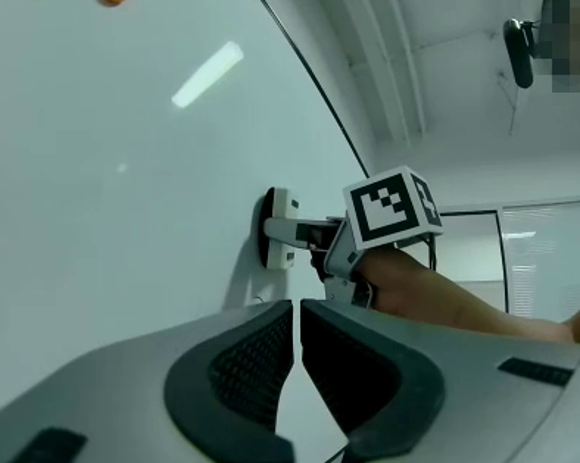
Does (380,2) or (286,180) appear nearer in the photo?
(286,180)

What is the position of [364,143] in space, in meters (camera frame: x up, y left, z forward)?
(0.964, -0.829, 2.254)

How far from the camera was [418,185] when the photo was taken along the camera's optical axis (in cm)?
18.5

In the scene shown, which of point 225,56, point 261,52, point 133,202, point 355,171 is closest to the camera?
point 133,202

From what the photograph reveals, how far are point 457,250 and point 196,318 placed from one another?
3949mm

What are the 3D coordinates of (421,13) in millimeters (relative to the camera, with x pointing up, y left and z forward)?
(1898, -1198, 1228)

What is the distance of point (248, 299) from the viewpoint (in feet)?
0.95

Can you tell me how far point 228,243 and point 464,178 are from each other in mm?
2618

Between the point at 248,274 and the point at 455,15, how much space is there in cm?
260.1

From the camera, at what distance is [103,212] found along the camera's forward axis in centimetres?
15.5

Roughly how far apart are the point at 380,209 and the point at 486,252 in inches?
153.37

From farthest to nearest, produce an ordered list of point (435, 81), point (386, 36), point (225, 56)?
point (435, 81), point (386, 36), point (225, 56)

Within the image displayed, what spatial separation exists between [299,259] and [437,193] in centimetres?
232.7

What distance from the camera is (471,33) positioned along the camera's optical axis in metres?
1.20

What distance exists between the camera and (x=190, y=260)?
225mm

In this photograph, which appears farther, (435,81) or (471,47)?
(435,81)

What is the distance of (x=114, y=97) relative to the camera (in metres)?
0.15

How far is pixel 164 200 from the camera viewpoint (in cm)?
20.0

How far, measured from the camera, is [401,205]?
0.18m

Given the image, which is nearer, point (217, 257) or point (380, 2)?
point (217, 257)

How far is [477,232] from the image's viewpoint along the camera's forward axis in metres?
2.64

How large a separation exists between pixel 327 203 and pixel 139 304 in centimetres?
39.2

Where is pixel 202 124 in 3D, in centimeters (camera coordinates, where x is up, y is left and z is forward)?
(12.2, 10.2, 22.7)
